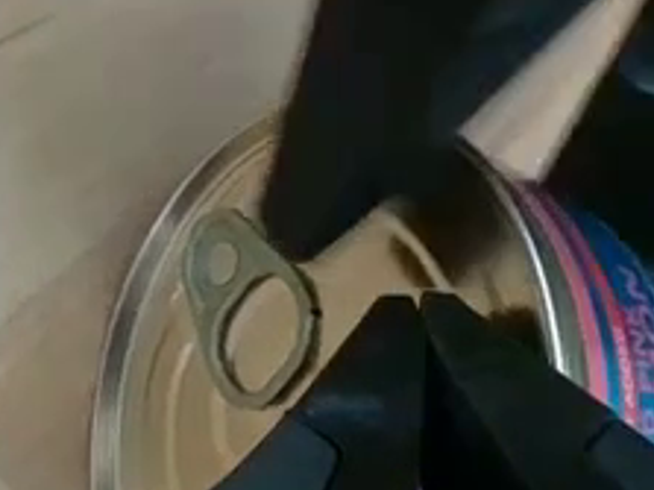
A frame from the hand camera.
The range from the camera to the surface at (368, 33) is 0.112 m.
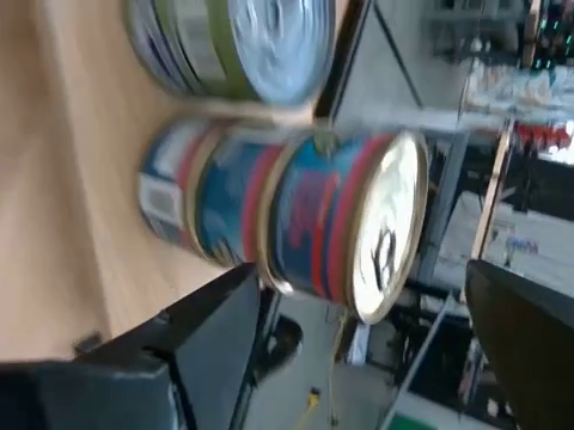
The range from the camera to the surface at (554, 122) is 3.566 m.
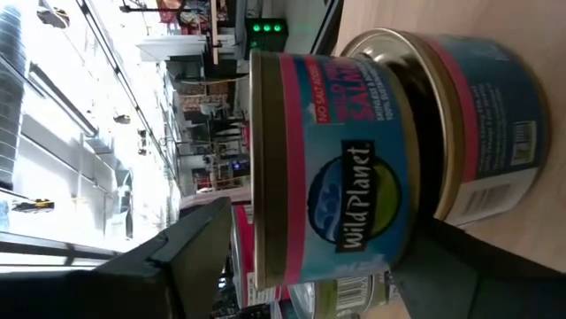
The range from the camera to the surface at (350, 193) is 0.077 m.
